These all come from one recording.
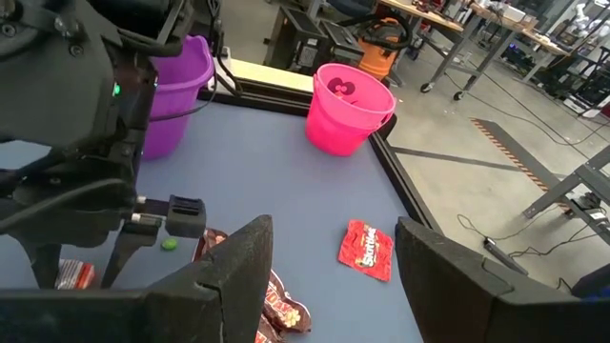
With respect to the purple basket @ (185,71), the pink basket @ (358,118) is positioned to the right in the frame.
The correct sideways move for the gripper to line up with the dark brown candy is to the left.
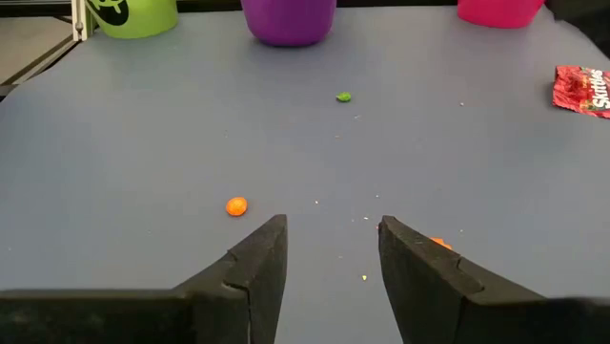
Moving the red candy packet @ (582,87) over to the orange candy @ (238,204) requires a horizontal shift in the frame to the left.
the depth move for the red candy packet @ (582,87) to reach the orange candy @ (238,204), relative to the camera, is closer
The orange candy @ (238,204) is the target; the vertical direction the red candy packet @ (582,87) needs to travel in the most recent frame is down.
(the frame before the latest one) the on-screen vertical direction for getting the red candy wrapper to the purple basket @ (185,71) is up
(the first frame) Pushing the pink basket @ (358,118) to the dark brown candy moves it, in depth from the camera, closer
